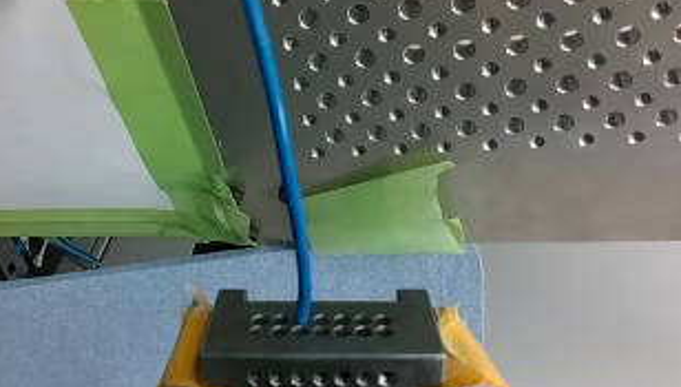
what is distance of the point at (109, 246) to the camera
Answer in a sentence. Its depth is about 1044 millimetres.
Check which of the point at (668, 315) and the point at (425, 89) is farther from the camera. Answer in a sentence. The point at (668, 315) is farther.
Depth to the point at (622, 326), please. Answer in a sentence. It's roughly 717 millimetres from the lens.
please estimate depth for the point at (144, 377)
Tell me briefly. Somewhere near 418 millimetres.
Depth estimate for the point at (21, 264), please. Answer in a sentence. That's 878 millimetres.
what is distance of the point at (122, 332) to the camera
Answer in a sentence. The camera is 398 millimetres from the point at (122, 332).
How far would I have to move to get from the point at (144, 377) to the point at (122, 332) in a straight line? Answer in a sentence. They're about 39 millimetres apart.
